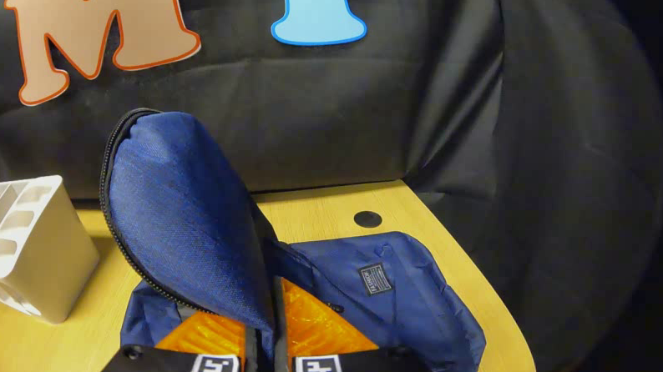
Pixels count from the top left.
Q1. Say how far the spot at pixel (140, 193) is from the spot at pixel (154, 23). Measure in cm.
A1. 38.3

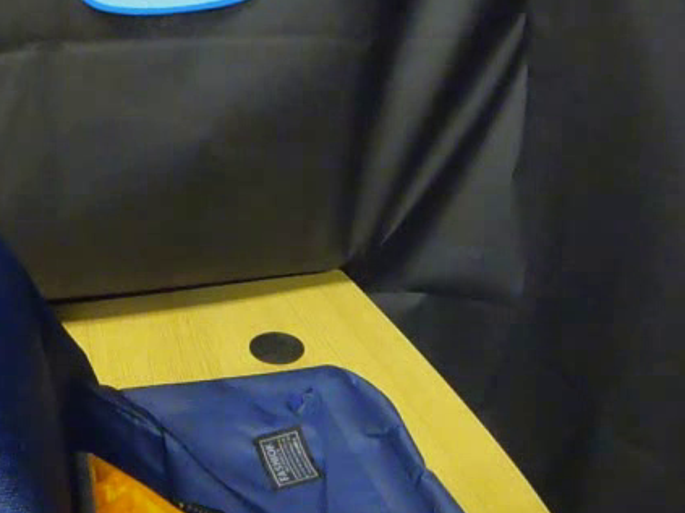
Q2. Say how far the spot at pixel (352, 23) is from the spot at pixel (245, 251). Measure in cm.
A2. 29.8

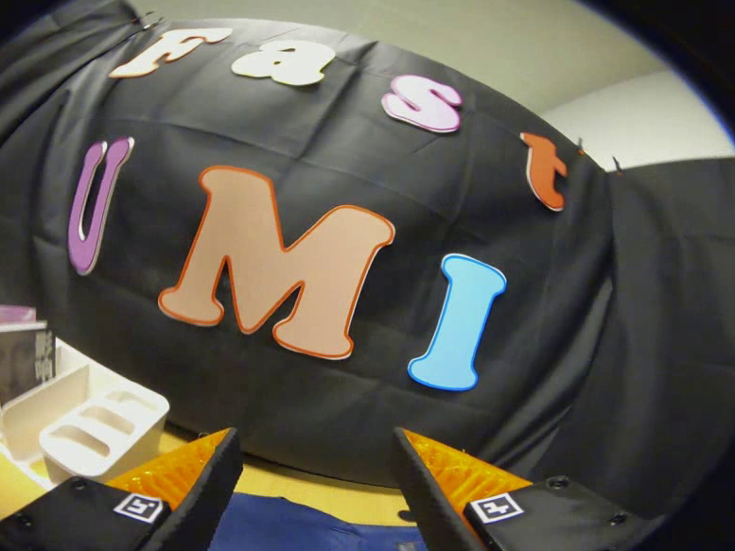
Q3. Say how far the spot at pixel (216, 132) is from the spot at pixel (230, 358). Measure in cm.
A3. 50.2

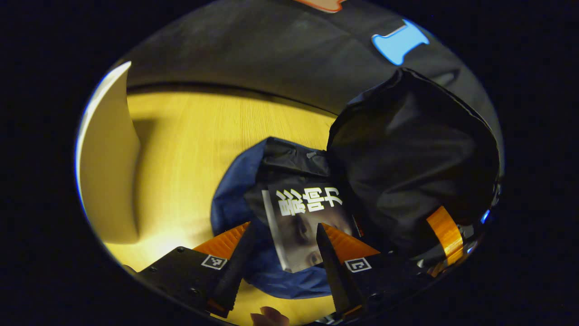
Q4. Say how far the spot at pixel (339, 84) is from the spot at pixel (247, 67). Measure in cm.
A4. 26.8

